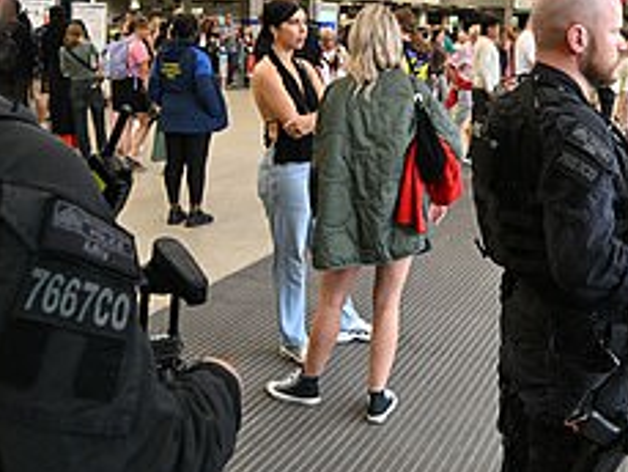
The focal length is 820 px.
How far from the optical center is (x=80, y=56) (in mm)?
7938

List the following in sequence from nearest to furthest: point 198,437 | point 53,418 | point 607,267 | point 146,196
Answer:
1. point 53,418
2. point 198,437
3. point 607,267
4. point 146,196

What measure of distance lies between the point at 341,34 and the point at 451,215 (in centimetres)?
899

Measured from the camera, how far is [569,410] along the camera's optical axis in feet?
6.03

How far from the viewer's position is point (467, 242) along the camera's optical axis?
610 centimetres

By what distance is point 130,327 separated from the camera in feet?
3.14

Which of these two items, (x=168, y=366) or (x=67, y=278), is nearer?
(x=67, y=278)

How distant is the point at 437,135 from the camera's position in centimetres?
309

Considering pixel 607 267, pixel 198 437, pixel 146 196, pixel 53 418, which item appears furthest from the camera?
pixel 146 196

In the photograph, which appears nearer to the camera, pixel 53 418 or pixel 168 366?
pixel 53 418

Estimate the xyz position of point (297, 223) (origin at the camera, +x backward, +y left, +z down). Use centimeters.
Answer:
(-387, 6, -7)

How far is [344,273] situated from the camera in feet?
11.0

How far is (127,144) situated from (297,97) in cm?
533

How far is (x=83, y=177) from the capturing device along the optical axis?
0.96 meters

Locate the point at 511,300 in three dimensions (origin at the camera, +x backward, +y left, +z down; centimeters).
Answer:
(-201, -49, 15)

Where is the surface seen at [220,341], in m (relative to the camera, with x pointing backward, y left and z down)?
(-4.21, 0.43, 0.49)

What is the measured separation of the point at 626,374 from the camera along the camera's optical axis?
1902mm

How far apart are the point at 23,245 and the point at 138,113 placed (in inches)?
299

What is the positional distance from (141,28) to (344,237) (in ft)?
24.4

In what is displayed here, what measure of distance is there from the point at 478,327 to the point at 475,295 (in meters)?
0.54

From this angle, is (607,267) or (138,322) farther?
(607,267)

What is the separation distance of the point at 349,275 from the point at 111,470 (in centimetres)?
245

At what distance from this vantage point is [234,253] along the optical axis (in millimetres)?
5647
